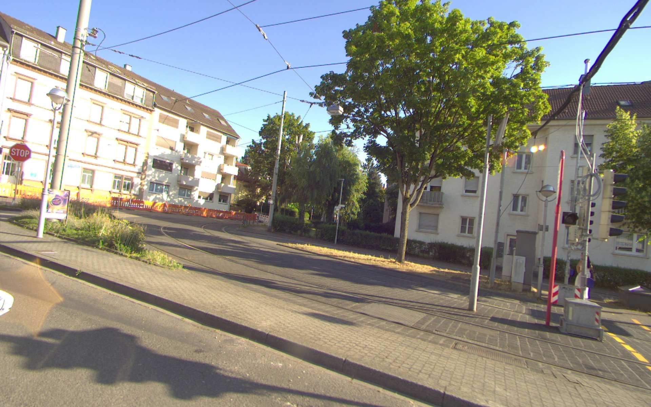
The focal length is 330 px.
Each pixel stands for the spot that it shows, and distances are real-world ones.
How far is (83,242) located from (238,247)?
6.50m

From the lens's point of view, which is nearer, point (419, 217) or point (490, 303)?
point (490, 303)

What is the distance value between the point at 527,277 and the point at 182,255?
11672 millimetres

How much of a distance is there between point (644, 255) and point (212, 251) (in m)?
24.5

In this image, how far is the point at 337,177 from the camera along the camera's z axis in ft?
92.6

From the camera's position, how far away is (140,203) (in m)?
33.2

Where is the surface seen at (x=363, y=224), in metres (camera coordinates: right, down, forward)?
(4.65, 1.36, 42.23)

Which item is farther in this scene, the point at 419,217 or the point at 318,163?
the point at 318,163

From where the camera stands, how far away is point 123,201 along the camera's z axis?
3184 centimetres

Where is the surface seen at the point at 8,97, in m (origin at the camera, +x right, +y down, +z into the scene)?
(-27.42, -9.57, 28.81)

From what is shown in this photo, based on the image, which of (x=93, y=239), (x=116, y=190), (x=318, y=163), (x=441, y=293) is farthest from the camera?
(x=116, y=190)

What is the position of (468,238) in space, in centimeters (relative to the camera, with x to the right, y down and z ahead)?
(1026, 180, 2427)

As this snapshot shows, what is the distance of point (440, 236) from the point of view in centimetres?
2518

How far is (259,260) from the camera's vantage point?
37.6 feet

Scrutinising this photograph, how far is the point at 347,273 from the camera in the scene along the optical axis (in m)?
11.5

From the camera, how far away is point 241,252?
12.9 m

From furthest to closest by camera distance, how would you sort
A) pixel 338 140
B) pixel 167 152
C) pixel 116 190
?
pixel 167 152 > pixel 116 190 > pixel 338 140

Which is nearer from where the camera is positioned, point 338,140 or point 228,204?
point 338,140

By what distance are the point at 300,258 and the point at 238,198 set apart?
52.7 meters

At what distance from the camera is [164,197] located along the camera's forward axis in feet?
138

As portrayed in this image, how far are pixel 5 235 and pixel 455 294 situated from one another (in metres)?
12.3

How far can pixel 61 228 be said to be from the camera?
32.5ft

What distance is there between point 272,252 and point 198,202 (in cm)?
3540
